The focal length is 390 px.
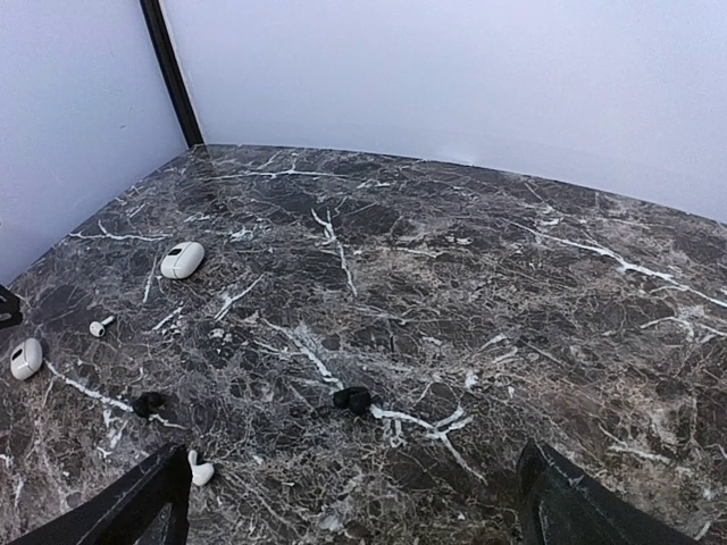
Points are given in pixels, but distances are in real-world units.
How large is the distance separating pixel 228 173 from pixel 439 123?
352mm

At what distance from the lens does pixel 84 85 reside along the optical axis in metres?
0.577

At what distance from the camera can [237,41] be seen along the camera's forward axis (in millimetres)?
603

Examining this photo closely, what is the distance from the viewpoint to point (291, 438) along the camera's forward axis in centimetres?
25.2

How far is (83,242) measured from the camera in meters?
0.545

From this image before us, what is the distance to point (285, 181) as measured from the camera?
555mm

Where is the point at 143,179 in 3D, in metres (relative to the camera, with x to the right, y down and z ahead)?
(-0.422, -0.189, 0.696)

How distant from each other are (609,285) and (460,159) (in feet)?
1.012

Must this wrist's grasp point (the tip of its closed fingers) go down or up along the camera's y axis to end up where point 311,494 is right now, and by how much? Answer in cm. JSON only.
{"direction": "down", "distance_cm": 8.8}

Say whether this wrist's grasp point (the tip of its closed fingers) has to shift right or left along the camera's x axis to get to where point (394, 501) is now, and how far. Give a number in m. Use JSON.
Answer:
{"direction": "right", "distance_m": 0.025}

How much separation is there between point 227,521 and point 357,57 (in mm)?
581

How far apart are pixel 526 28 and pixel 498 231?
0.258 m

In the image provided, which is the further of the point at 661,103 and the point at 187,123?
the point at 187,123

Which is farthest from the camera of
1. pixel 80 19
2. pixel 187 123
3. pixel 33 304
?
pixel 187 123

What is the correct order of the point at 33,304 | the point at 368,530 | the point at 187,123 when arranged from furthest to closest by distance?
the point at 187,123 > the point at 33,304 > the point at 368,530

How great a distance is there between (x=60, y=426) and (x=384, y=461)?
299 millimetres

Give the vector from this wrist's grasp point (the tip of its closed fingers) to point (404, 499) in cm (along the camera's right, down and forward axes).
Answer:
(3.1, 8.5, 11.4)

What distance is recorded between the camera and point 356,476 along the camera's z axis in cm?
22.5

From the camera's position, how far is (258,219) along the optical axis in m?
0.483

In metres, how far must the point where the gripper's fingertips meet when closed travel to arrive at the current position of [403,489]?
0.147

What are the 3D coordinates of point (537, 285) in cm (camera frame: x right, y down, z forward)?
(16.6, 1.1, 32.2)

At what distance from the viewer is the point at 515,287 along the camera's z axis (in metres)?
0.324

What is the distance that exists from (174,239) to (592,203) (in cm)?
53.4

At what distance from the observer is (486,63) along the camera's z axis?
43.1 cm

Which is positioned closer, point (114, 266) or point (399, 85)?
point (114, 266)

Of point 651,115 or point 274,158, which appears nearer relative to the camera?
point 651,115

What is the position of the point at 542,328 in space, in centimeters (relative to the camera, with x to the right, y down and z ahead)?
(15.2, 4.4, 28.5)
